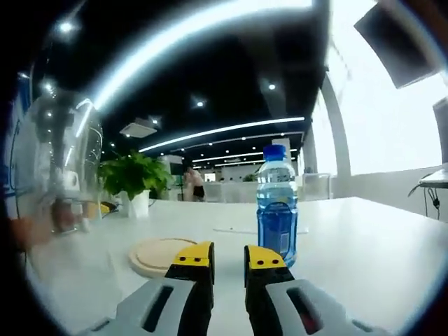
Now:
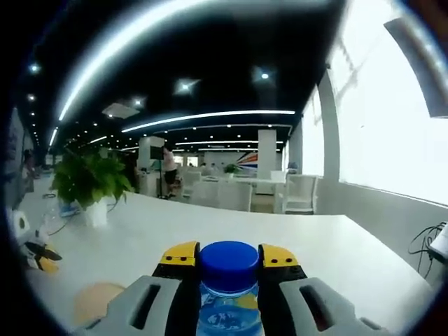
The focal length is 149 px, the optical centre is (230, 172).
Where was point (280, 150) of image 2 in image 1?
[295, 158]
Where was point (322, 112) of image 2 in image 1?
[328, 113]
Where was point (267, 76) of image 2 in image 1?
[274, 87]
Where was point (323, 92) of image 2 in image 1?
[326, 94]
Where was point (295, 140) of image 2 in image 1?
[308, 145]
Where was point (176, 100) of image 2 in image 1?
[191, 116]
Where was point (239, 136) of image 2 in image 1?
[254, 148]
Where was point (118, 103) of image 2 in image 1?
[135, 123]
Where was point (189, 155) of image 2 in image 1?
[206, 171]
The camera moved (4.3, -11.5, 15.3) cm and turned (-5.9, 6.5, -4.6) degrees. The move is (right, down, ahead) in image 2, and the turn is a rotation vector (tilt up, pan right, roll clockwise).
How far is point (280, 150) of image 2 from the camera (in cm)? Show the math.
Match in image 1: (295, 158)
Lens distortion: too large to triangulate
Estimated depth: about 528.9 cm
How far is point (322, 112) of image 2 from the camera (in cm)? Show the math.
Match in image 1: (328, 113)
Lens distortion: too large to triangulate
Estimated depth: about 216.7 cm
